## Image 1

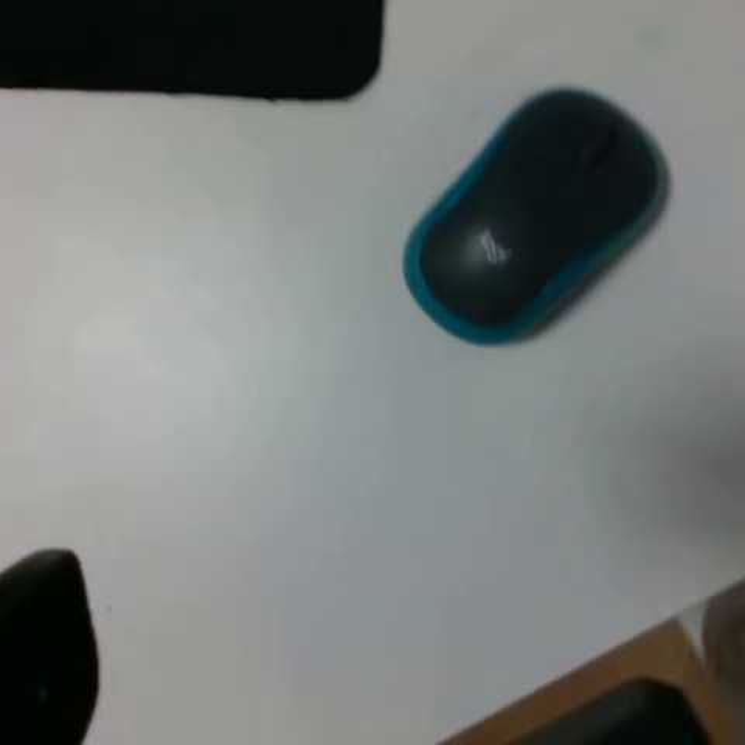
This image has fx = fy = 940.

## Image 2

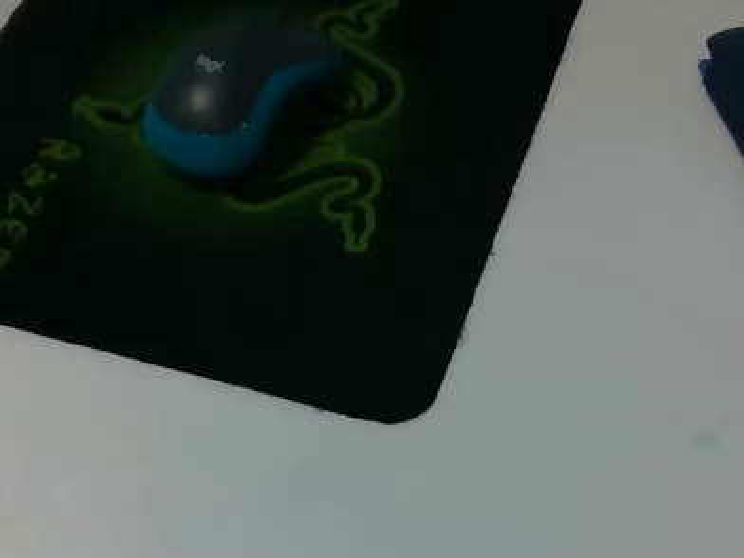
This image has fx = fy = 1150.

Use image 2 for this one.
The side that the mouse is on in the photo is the left.
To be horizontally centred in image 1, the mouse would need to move left.
